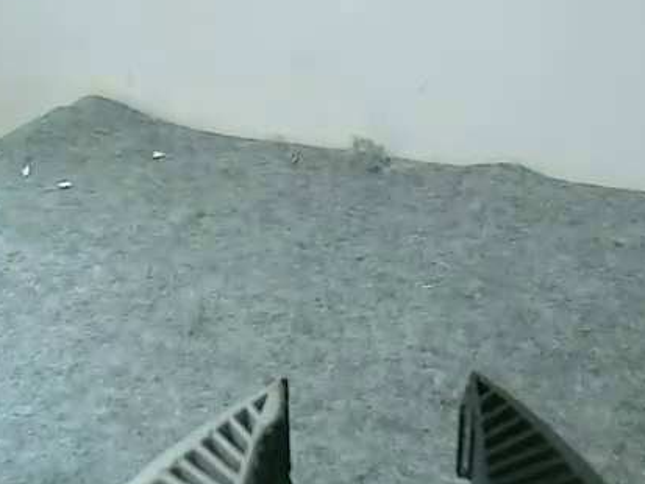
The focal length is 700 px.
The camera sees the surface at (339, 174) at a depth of 481 millimetres.
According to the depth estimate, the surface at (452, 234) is 406 millimetres from the camera.
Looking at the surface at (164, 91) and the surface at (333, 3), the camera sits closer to the surface at (333, 3).
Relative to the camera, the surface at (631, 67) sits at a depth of 412 millimetres.
